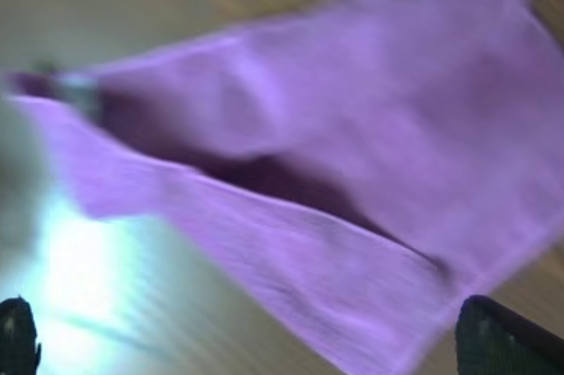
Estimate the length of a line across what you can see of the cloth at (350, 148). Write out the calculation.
Real size ≈ 22.6 cm
Opposite edges: (195, 241), (546, 33)
Size in the image = √((546 − 195)² + (241 − 33)²) = 408 px
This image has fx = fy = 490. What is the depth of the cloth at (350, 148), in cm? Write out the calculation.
Depth = focal length × real size ÷ size in the image = 490 × 22.6 ÷ 408 = 27.1 cm
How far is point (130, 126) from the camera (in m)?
0.290
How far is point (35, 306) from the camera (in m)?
0.314
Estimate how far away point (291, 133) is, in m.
0.281
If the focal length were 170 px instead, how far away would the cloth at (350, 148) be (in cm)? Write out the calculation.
Depth = focal length × real size ÷ size in the image = 170 × 22.6 ÷ 408 = 9.4 cm
